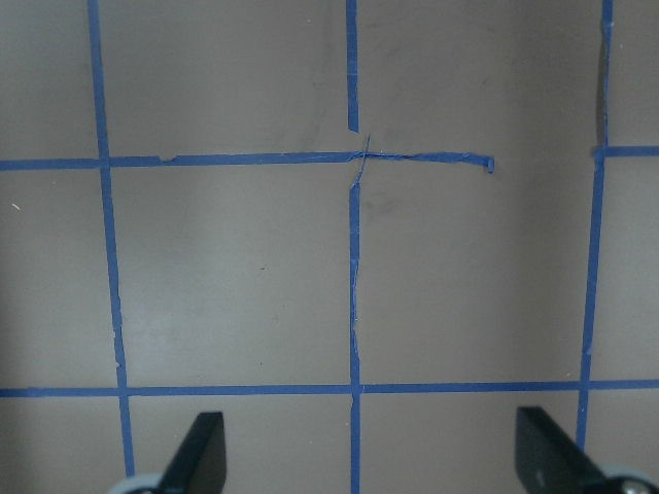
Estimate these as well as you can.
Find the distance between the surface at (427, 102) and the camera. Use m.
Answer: The surface at (427, 102) sits about 0.449 meters away.
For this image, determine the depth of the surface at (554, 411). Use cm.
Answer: Depth: 49.8 centimeters.
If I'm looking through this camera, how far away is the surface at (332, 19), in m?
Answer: That's 0.438 meters.
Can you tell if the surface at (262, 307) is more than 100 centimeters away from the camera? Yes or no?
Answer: no
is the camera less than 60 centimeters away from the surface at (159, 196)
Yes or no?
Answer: yes
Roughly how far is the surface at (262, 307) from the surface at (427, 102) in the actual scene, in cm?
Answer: Somewhere around 25.6 centimeters.
